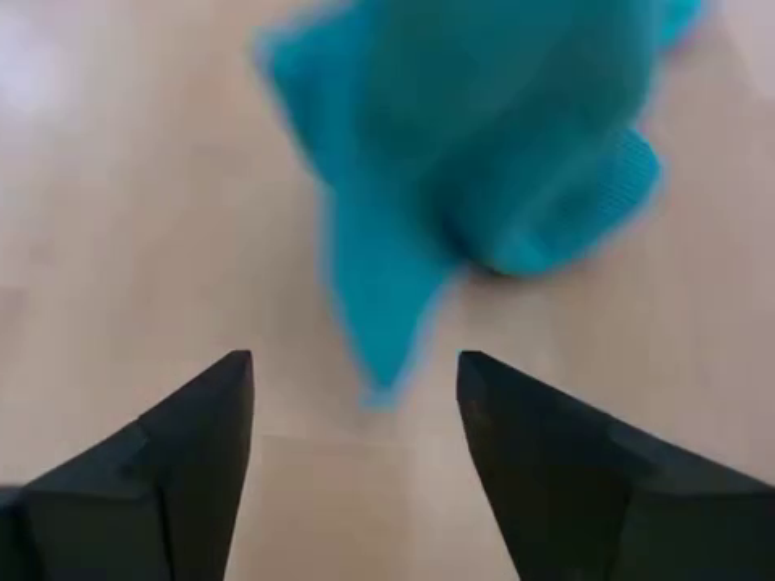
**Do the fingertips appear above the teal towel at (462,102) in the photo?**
no

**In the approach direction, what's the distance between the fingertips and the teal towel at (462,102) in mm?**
around 29 millimetres

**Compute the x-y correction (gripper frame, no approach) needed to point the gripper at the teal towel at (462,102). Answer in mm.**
right 22 millimetres, then up 54 millimetres

